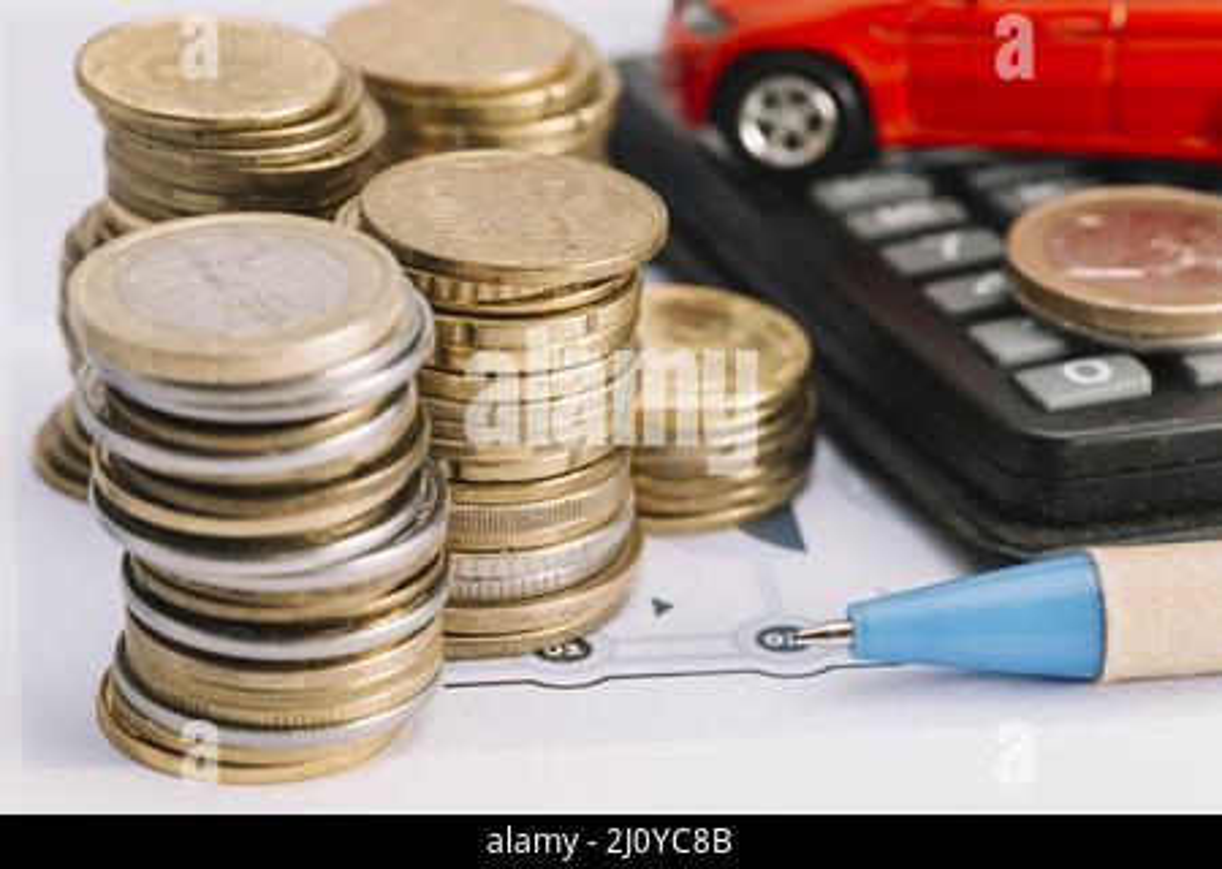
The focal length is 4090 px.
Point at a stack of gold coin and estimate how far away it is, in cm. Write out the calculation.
Position in the image: (262, 492)
Opposite edges: (240, 215), (289, 775)
Apparent span = √((289 − 240)² + (775 − 215)²) = 562 px
Physical span ≈ 4.0 cm
Depth = focal length × physical span / apparent span = 4090 × 4.0 / 562 = 29.1 cm
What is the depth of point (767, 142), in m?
0.38
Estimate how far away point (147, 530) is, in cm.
29.0
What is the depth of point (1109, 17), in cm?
35.9
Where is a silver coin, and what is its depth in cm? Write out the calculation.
Position in the image: (218, 463)
Opposite edges: (90, 435), (414, 416)
Apparent span = √((414 − 90)² + (435 − 416)²) = 325 px
Physical span ≈ 2.3 cm
Depth = focal length × physical span / apparent span = 4090 × 2.3 / 325 = 28.9 cm
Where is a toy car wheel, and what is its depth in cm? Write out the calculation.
Position in the image: (794, 118)
Opposite edges: (720, 101), (867, 131)
Apparent span = √((867 − 720)² + (131 − 101)²) = 150 px
Physical span ≈ 1.4 cm
Depth = focal length × physical span / apparent span = 4090 × 1.4 / 150 = 38.2 cm
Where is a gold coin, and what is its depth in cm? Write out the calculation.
Position in the image: (234, 300)
Opposite edges: (71, 305), (400, 291)
Apparent span = √((400 − 71)² + (305 − 291)²) = 329 px
Physical span ≈ 2.3 cm
Depth = focal length × physical span / apparent span = 4090 × 2.3 / 329 = 28.6 cm
